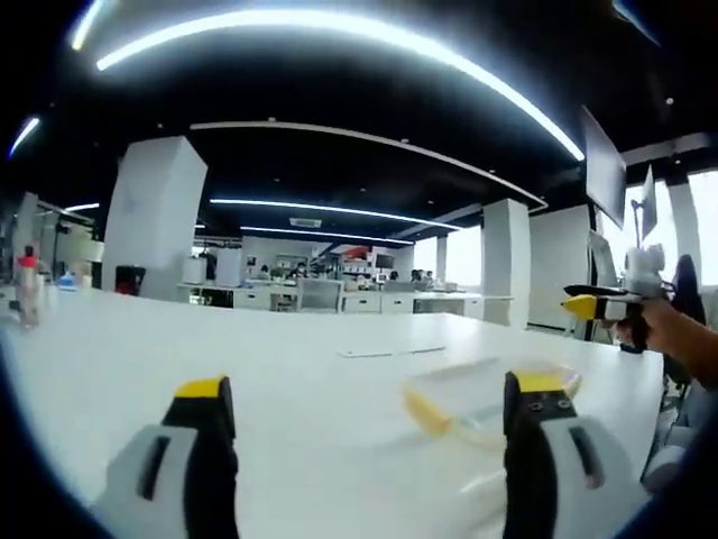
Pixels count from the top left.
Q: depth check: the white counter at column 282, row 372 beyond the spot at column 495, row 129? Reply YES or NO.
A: NO
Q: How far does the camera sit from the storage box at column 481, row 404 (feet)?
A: About 0.5 ft
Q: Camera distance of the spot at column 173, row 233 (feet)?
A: About 7.2 ft
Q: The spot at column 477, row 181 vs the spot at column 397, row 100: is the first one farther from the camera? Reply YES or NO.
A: YES
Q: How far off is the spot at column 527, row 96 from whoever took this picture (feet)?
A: About 4.4 ft
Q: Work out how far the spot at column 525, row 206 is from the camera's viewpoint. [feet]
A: About 13.6 ft
